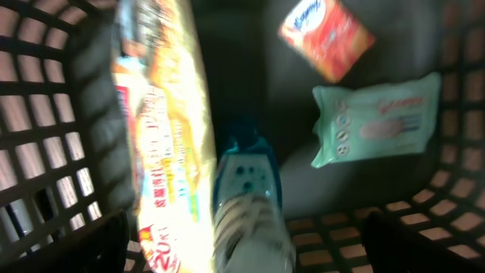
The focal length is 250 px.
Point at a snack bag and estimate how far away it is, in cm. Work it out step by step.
Position in the image: (374, 124)
Endpoints: (314, 127), (436, 113)
Apparent size = √((436 - 314)² + (127 - 113)²) = 123 px
Physical size ≈ 12.3 cm
Distance = focal length · physical size / apparent size = 250 · 12.3 / 123 = 25.0 cm
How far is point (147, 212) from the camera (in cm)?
16.5
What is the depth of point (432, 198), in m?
0.248
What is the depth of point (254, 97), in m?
0.243
